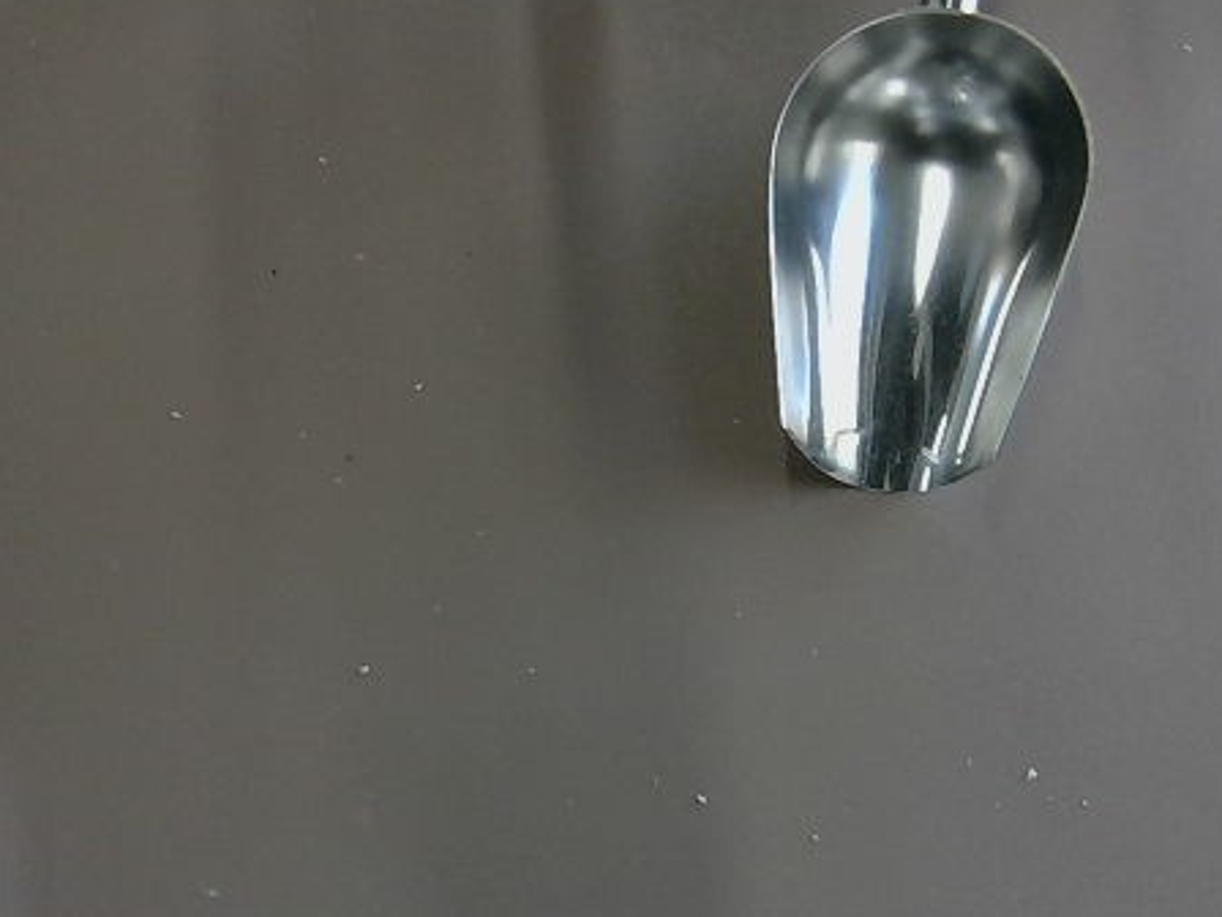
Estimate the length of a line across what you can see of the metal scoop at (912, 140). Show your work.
Real size ≈ 9.5 cm
Opposite edges: (773, 140), (1086, 140)
Size in the image = 1086 - 773 = 313 px
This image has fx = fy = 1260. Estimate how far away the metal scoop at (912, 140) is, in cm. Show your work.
Distance = focal length · real size / size in the image = 1260 · 9.5 / 313 = 38.2 cm
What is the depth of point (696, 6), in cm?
44.7
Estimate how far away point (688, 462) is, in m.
0.42
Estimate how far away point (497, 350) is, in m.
0.43
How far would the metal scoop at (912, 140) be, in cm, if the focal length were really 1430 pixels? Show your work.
Distance = focal length · real size / size in the image = 1430 · 9.5 / 313 = 43.4 cm
